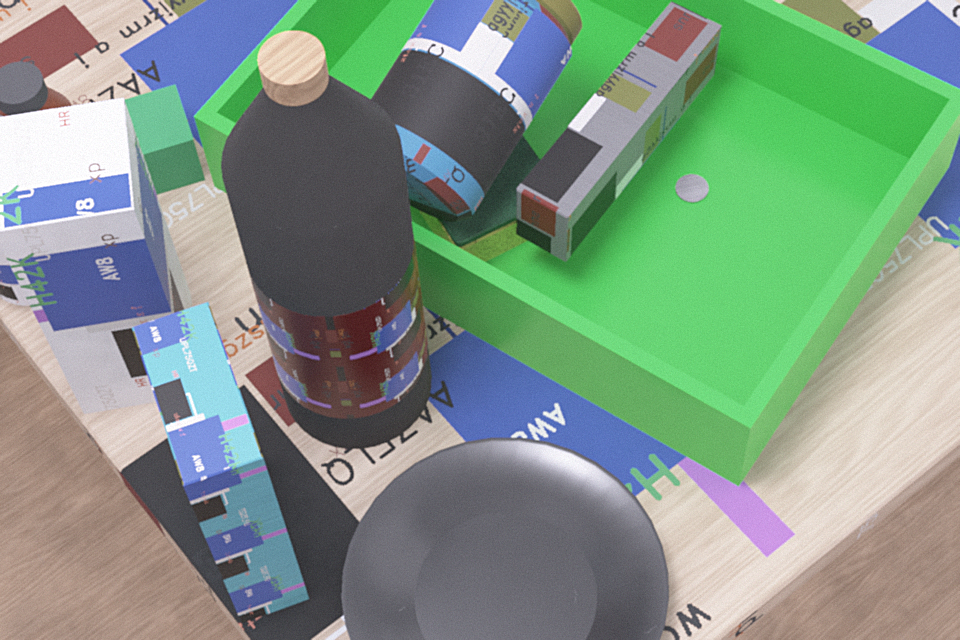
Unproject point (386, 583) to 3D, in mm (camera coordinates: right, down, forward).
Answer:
(-51, 145, 1016)

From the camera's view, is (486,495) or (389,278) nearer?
(389,278)

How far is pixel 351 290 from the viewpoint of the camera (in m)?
0.917

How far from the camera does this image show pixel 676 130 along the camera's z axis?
3.834ft

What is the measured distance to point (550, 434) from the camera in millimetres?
1070

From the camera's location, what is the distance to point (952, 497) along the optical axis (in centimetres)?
204.9

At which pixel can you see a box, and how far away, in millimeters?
(616, 131), 1072 millimeters

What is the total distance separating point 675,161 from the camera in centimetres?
115.7

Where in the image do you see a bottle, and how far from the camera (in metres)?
(330,248), 0.880 metres

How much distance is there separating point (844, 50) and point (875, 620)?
3.350 feet

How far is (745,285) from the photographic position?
111.1 centimetres

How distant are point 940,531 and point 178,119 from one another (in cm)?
118.5

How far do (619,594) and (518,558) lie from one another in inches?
2.38

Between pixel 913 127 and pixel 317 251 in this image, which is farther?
pixel 913 127

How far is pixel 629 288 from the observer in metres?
1.113

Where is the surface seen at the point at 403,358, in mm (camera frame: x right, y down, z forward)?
(-42, 21, 1006)

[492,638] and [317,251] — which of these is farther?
[492,638]

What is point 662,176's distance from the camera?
1152 mm

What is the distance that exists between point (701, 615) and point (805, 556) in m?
0.069
